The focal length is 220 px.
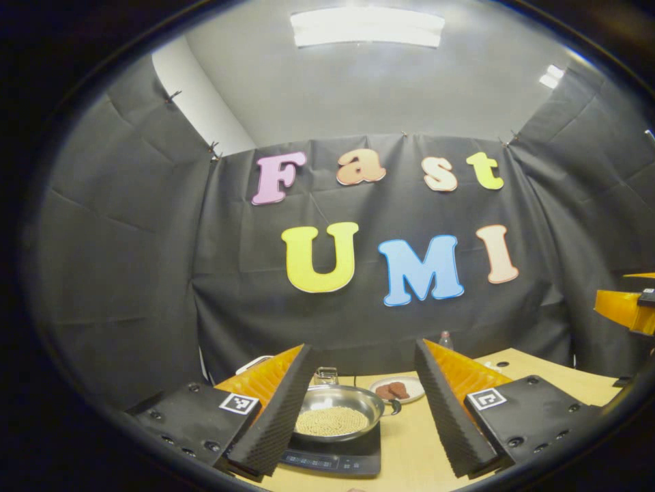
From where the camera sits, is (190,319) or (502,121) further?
(502,121)

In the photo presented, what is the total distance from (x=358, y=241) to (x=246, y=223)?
1.931 feet

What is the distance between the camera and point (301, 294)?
946 millimetres

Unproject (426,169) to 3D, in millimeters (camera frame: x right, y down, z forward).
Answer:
(527, -484, 1033)

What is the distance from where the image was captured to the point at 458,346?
29.89 inches

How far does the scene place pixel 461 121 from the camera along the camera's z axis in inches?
70.59

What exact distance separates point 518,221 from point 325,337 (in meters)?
1.19

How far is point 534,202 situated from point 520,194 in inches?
3.96

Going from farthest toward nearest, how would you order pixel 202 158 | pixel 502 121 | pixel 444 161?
pixel 502 121 → pixel 202 158 → pixel 444 161

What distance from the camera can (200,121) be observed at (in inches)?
55.24

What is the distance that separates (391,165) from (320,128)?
1667 mm

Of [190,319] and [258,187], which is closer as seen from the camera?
[190,319]

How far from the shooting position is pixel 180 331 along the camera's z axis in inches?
31.18

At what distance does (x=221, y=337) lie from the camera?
93.9 cm

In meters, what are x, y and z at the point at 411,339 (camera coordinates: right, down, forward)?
(0.360, 0.477, 0.835)

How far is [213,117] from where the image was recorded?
1.59m

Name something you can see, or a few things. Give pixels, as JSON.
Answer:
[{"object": "induction cooktop", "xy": [335, 456]}]

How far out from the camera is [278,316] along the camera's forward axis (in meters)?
0.94
